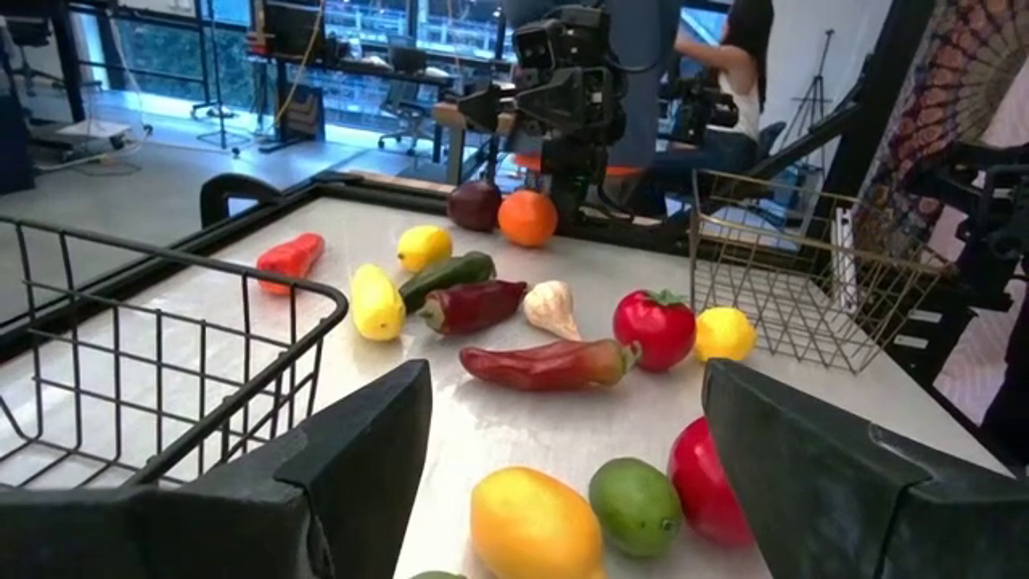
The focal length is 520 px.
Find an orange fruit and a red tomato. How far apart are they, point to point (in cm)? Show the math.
Orange fruit: pixel (526, 217), depth ≈ 65.6 cm
Red tomato: pixel (655, 320), depth ≈ 42.7 cm
Gap in the image plane ≈ 15.6 cm
Depth gap = 65.6 - 42.7 = 22.9 cm
Straight-line distance = √(gap in the image plane² + depth gap²) = √(15.6² + 22.9²) = 27.7 cm
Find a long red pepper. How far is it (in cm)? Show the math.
Pixel: (467, 307)
Edge pixels: (470, 283), (477, 329)
Span in the image = √((477 - 470)² + (329 - 283)²) = 47 px
Actual span ≈ 4.2 cm
Distance from the camera = focal length × actual span / span in the image = 520 × 4.2 / 47 = 46.5 cm
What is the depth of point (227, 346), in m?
0.400
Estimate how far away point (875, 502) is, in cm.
6.1
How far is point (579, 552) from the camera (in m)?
0.233
